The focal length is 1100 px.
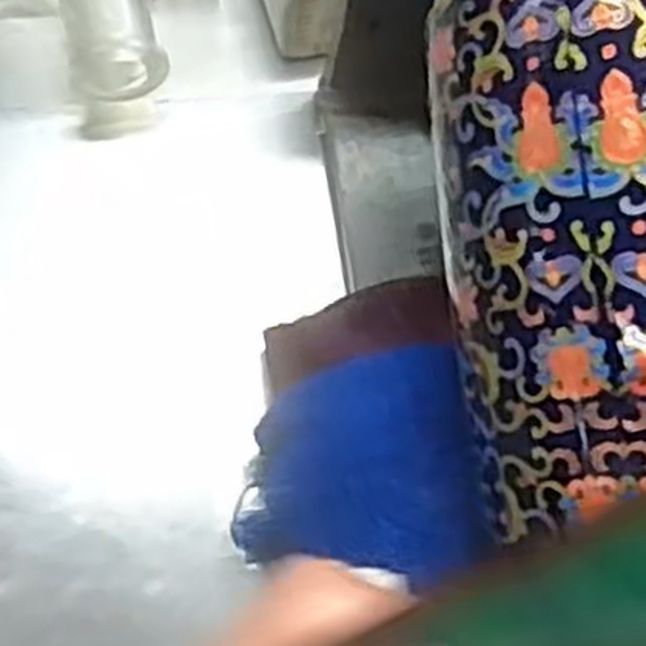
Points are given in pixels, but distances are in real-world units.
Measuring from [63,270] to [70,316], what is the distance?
0.052 feet

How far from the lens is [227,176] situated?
0.360m

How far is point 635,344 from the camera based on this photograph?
0.704ft

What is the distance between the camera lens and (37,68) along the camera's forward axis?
0.361 meters

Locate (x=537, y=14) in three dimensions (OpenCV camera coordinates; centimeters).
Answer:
(4.3, -6.3, 22.3)

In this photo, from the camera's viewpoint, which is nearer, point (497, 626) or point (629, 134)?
point (497, 626)

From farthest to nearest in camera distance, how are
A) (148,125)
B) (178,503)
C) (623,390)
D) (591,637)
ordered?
(148,125), (178,503), (623,390), (591,637)

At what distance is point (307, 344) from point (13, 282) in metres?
0.095

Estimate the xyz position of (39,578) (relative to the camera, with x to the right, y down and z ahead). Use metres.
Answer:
(-0.079, 0.071, 0.306)

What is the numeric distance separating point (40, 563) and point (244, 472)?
6.2 cm

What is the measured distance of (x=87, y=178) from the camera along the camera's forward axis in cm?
35.2

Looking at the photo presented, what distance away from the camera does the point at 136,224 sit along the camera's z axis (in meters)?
0.350

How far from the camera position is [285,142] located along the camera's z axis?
1.192ft

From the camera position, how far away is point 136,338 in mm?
335

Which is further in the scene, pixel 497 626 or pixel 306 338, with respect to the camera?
pixel 306 338

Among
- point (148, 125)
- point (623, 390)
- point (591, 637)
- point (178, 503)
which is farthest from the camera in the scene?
point (148, 125)

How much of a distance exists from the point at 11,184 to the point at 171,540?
12.4 centimetres

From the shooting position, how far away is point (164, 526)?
313mm

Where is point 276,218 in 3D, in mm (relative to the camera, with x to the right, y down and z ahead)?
(-15, -34, 354)

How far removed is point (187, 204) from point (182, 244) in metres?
0.015

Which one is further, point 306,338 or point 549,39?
point 306,338

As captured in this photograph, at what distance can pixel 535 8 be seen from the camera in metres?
0.224

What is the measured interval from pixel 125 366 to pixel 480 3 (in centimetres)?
15.8
